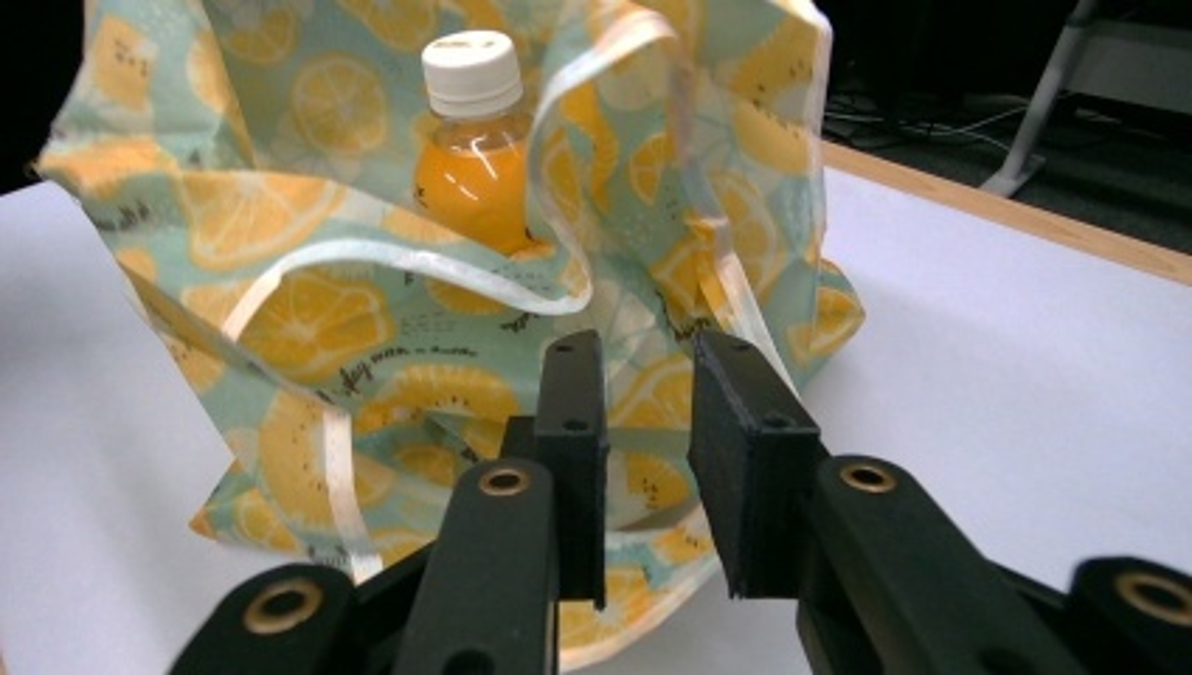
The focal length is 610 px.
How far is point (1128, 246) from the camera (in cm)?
37.8
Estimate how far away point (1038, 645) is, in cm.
4.6
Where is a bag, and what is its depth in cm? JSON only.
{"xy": [358, 330], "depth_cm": 16.3}
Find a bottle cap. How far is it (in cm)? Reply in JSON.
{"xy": [470, 60], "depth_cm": 18.9}
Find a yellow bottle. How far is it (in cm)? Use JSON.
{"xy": [470, 172], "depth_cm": 20.5}
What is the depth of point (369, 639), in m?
0.061
